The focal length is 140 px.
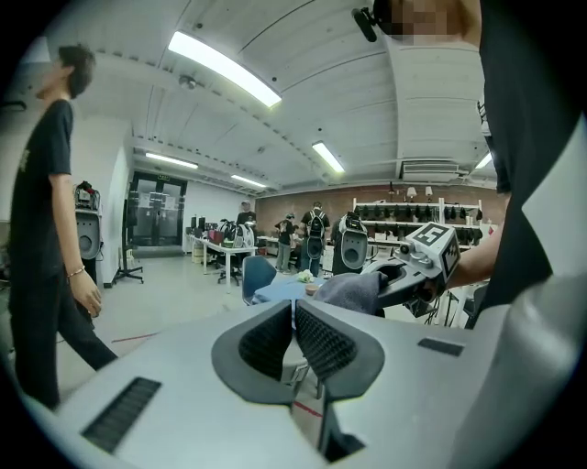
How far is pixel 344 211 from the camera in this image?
4.275 meters

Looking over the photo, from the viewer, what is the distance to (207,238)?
277.4cm

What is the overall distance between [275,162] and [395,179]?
11.495 ft

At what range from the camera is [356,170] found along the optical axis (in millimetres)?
3729

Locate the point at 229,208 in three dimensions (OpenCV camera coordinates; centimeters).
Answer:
(-268.7, -105.3, 548.8)

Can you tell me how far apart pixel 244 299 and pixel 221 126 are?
2972 millimetres

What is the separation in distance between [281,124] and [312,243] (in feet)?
8.179

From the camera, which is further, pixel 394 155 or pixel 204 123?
pixel 394 155

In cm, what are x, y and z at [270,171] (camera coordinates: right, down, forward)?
(-77.8, -204.2, 432.8)

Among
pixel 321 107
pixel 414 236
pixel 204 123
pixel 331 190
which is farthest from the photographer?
pixel 331 190

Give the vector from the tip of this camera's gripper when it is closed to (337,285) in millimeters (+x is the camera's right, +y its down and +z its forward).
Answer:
(56, 22, 78)

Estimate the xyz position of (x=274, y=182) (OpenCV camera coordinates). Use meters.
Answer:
(-0.749, -2.006, 5.268)

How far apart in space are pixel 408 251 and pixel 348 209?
4347 millimetres

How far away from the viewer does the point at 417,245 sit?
199 millimetres

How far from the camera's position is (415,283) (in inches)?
6.43

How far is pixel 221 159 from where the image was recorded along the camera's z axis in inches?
134.62

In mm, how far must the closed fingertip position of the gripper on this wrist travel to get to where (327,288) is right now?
100

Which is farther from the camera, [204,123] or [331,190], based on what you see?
[331,190]

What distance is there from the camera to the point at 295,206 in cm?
528.7

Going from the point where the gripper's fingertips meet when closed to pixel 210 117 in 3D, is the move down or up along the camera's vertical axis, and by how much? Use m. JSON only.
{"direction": "up", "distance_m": 2.107}

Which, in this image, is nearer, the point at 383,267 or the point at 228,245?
the point at 383,267

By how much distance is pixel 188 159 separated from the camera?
2838 millimetres

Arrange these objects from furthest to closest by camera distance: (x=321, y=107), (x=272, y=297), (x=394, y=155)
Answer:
(x=394, y=155)
(x=321, y=107)
(x=272, y=297)

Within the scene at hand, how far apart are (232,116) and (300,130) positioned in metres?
1.238

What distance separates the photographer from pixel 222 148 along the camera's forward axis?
9.464 feet

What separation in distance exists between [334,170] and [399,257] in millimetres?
4270

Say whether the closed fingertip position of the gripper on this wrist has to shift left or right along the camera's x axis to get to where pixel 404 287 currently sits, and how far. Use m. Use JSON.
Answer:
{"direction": "right", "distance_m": 0.155}
